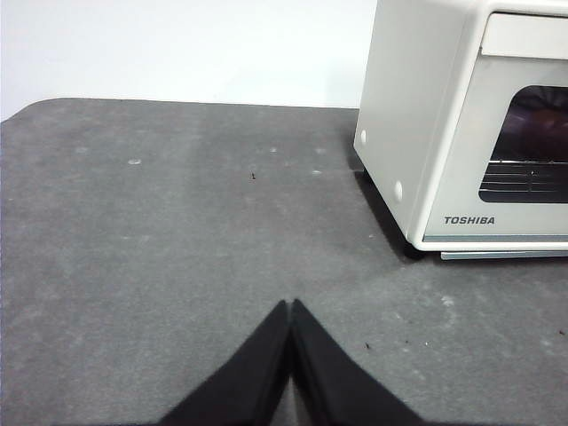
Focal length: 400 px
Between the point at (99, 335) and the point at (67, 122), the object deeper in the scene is the point at (67, 122).
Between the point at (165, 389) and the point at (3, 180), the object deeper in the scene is the point at (3, 180).
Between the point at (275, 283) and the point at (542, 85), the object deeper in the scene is the point at (275, 283).
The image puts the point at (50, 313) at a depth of 28.0 centimetres.
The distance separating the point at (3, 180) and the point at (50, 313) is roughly 23.2 centimetres.
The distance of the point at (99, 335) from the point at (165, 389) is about 6.5 centimetres.
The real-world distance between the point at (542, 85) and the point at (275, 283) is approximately 23.0 centimetres.
